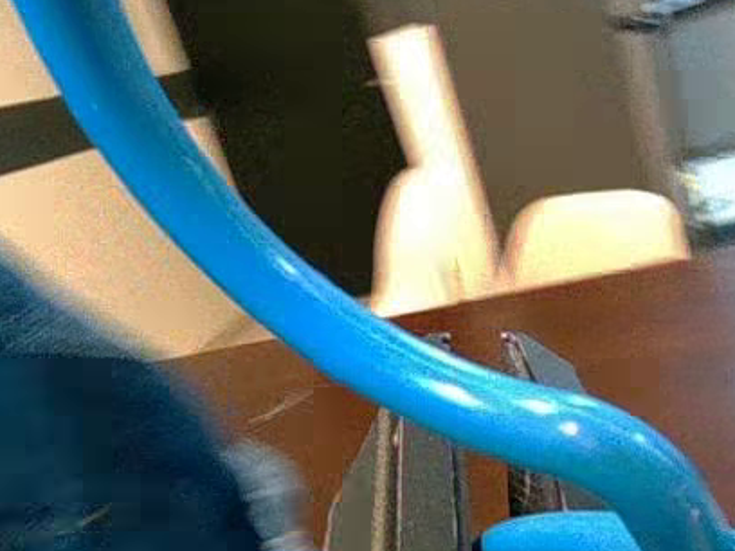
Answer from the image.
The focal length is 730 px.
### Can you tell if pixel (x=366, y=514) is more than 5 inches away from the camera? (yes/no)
No.

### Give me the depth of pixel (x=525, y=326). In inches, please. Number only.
24.7

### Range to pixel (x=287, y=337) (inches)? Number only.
2.4

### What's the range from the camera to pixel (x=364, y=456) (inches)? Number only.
3.3

